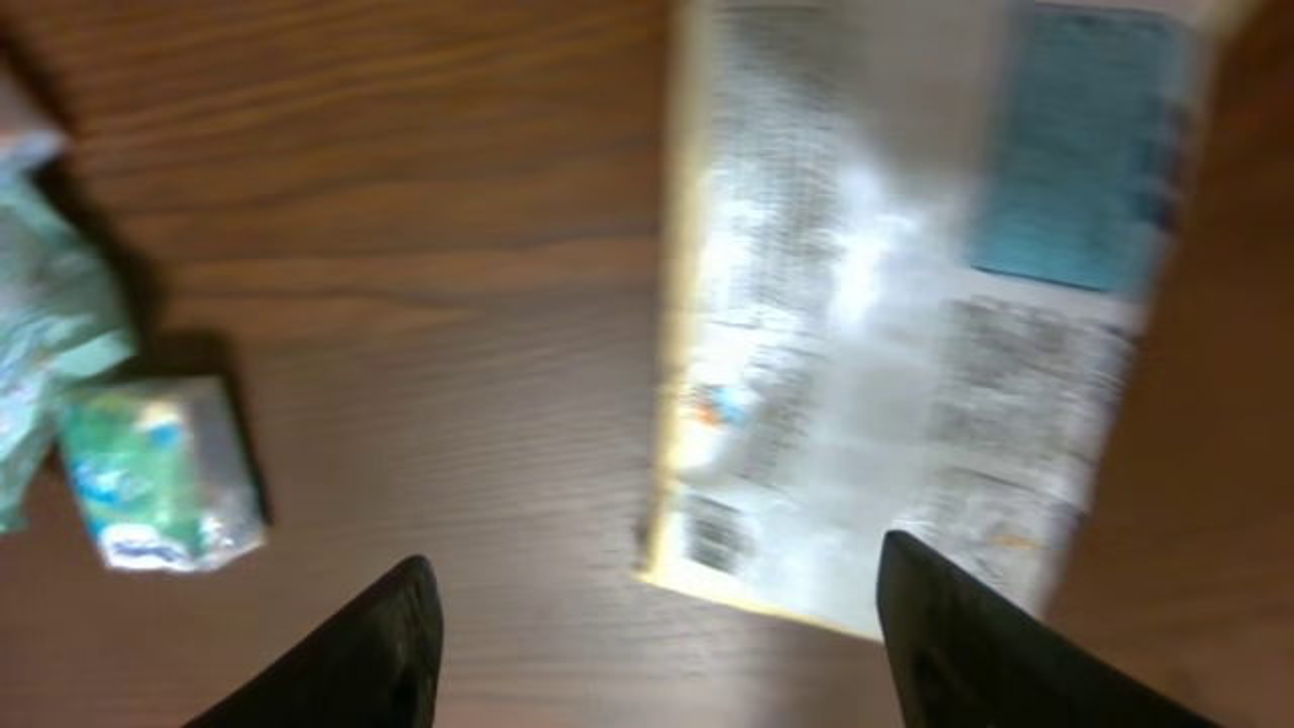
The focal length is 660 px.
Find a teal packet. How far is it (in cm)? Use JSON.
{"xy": [158, 472], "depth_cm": 23.0}
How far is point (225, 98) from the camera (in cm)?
22.2
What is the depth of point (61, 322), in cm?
21.9
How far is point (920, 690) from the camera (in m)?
0.08
